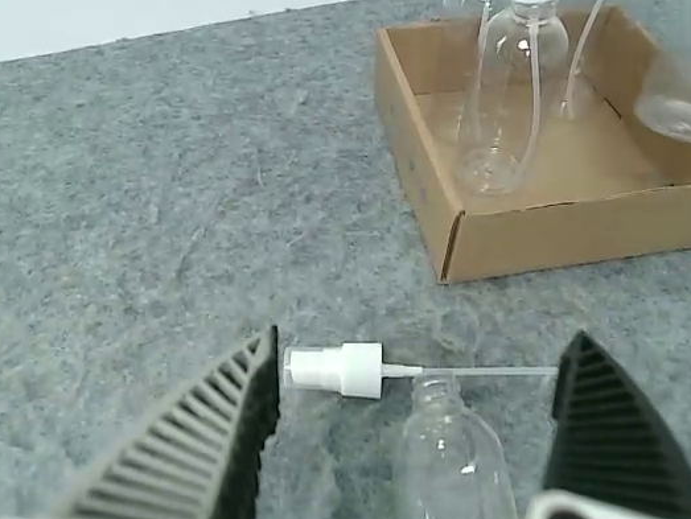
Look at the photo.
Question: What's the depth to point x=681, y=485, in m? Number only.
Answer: 0.081

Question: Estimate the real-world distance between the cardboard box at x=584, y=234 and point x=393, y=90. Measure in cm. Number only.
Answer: 14.6

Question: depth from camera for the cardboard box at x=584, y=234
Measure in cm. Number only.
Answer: 30.7

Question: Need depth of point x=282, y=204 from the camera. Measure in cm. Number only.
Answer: 37.1

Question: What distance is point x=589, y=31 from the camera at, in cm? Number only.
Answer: 41.2

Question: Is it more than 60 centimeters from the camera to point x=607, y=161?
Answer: Nope

